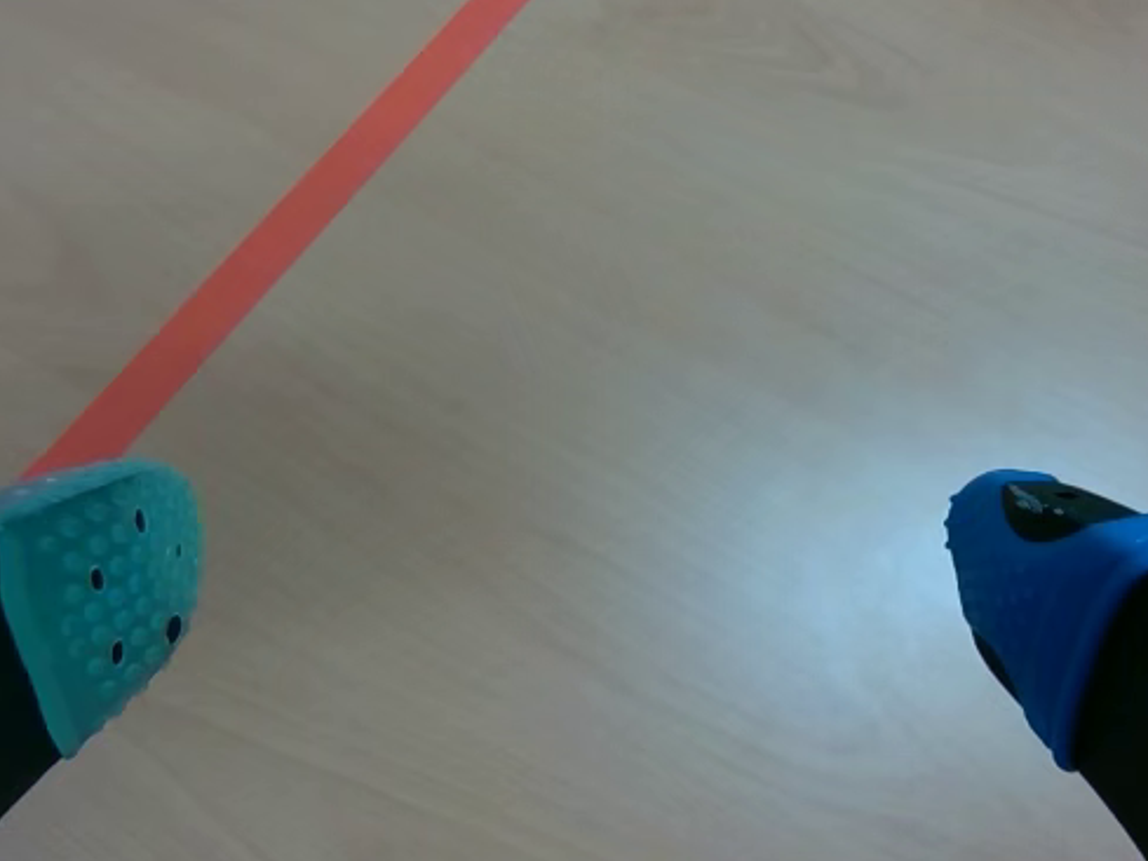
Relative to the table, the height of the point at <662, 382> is 0.0 centimetres.
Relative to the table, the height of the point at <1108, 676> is 19.3 centimetres.
